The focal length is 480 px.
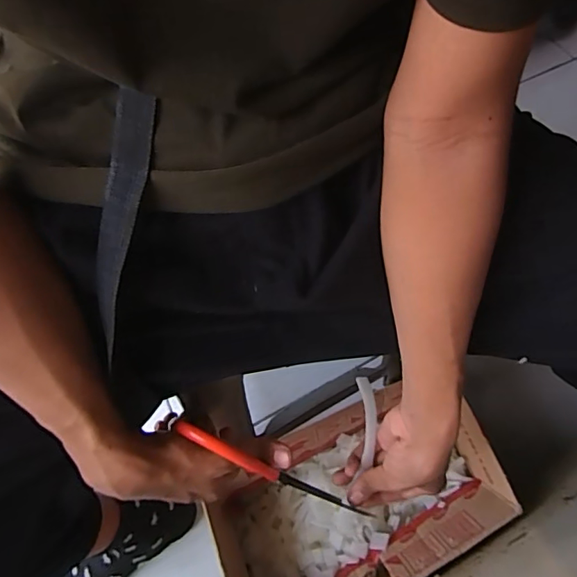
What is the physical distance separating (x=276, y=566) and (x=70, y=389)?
410mm

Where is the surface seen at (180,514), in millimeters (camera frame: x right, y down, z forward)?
(-145, 301, 714)

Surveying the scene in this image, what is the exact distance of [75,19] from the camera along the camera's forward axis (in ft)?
0.640

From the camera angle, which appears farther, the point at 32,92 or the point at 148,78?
the point at 32,92

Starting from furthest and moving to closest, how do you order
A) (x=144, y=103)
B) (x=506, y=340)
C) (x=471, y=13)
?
(x=506, y=340) > (x=144, y=103) > (x=471, y=13)

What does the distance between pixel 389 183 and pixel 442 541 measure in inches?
16.23

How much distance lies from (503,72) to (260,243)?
0.180m

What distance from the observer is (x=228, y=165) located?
276mm

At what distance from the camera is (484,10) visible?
19.5cm

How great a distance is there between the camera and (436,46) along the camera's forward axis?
0.222 meters

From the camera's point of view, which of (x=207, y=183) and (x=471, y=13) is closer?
(x=471, y=13)

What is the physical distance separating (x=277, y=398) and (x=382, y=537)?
0.314 metres

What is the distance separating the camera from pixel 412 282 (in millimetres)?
322

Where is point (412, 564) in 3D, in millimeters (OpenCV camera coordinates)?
(129, 276, 529)

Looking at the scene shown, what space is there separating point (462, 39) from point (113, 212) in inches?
8.57

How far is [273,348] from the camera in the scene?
37.4 centimetres

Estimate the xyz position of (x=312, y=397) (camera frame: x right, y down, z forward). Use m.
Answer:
(0.036, 0.151, 0.719)

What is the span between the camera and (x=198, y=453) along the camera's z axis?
1.242 ft

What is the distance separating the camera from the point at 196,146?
0.895 feet

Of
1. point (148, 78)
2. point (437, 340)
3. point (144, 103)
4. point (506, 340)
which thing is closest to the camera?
point (148, 78)

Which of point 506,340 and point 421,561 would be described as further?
point 421,561

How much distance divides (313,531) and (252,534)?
0.081 meters

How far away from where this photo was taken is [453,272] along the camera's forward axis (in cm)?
30.5
